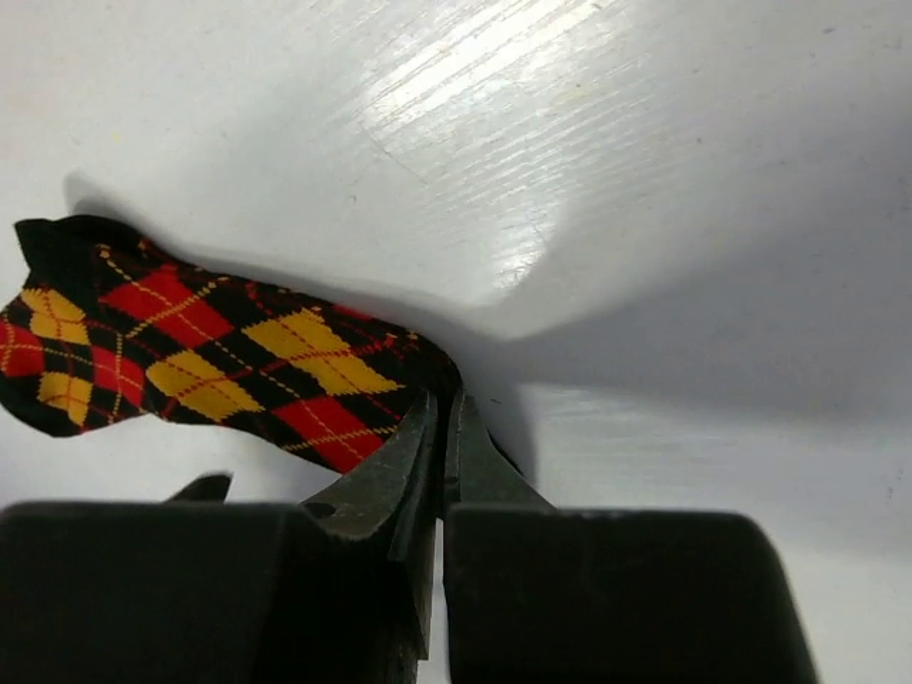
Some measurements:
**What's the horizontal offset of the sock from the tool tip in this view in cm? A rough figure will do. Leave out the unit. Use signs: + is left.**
13

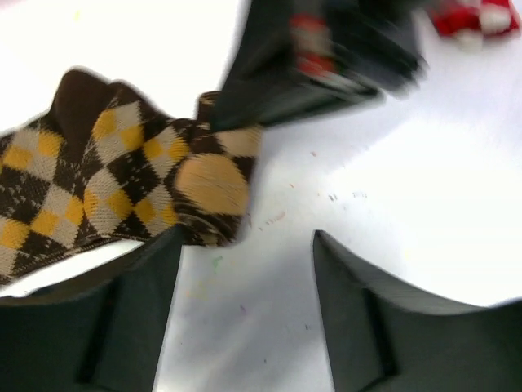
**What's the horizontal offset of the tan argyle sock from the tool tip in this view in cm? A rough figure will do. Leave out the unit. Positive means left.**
8

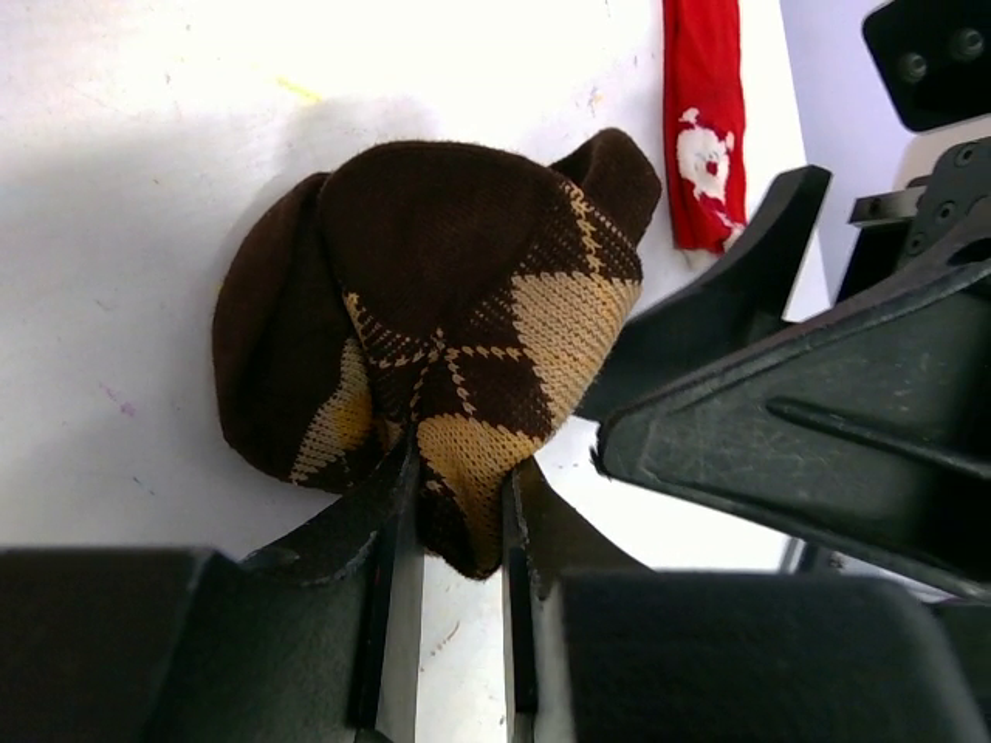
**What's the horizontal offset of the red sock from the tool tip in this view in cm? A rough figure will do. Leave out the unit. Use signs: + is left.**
-11

